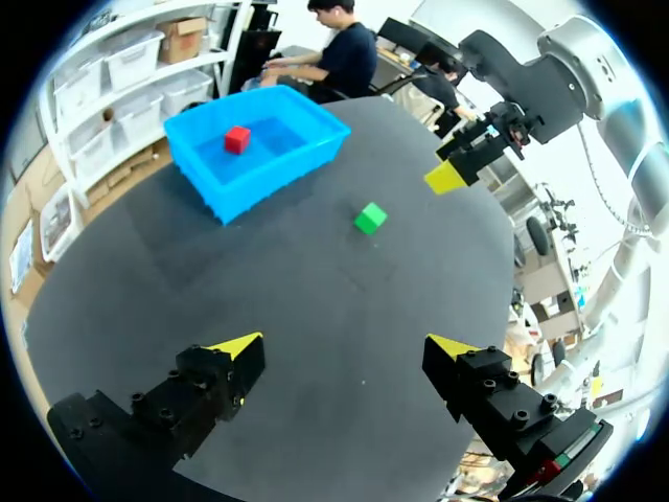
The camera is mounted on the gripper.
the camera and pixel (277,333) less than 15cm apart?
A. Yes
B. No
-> B
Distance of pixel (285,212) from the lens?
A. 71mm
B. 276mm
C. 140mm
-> B
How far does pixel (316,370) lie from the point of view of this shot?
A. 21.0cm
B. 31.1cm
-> A
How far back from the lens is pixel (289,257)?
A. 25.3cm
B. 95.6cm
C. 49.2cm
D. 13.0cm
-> A
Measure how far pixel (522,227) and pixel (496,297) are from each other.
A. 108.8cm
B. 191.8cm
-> B
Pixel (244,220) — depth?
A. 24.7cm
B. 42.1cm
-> A
